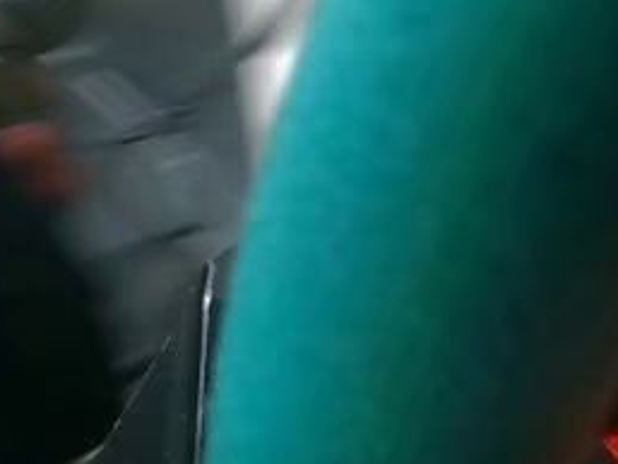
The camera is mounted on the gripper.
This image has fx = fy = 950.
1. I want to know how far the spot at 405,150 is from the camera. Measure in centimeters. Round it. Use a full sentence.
By my estimate, the spot at 405,150 is 6 cm from the camera.
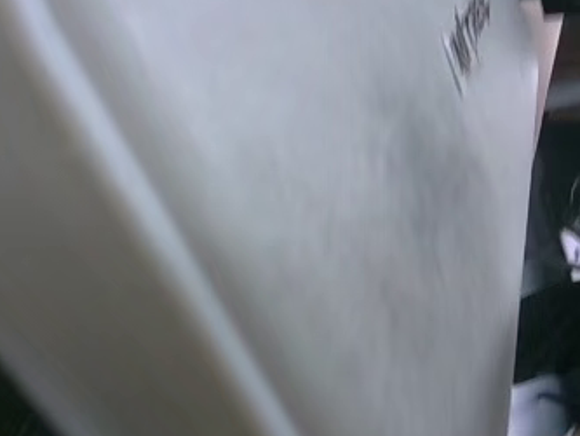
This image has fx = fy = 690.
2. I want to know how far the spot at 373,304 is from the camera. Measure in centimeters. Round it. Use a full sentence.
By my estimate, the spot at 373,304 is 7 cm from the camera.
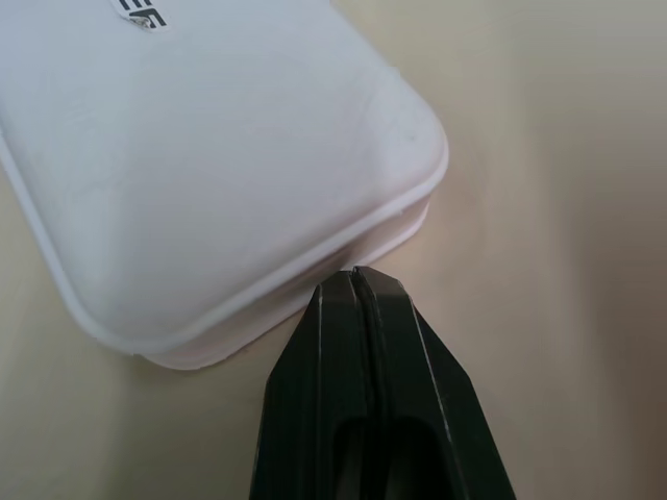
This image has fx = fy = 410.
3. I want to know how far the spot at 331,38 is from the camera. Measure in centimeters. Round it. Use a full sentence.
By my estimate, the spot at 331,38 is 10 cm from the camera.
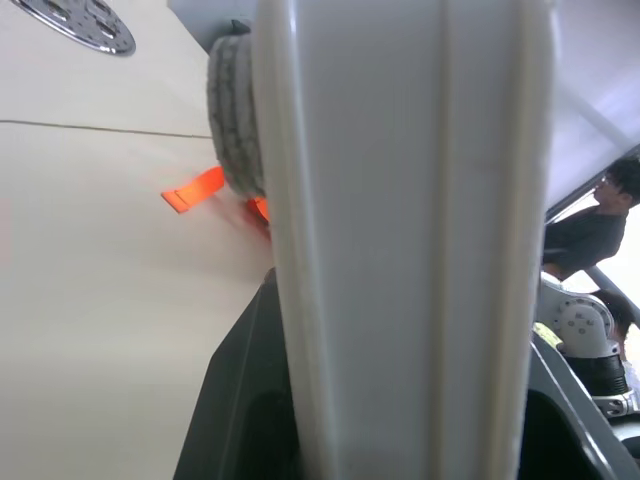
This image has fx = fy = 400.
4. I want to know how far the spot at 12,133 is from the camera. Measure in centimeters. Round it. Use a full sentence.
By my estimate, the spot at 12,133 is 26 cm from the camera.
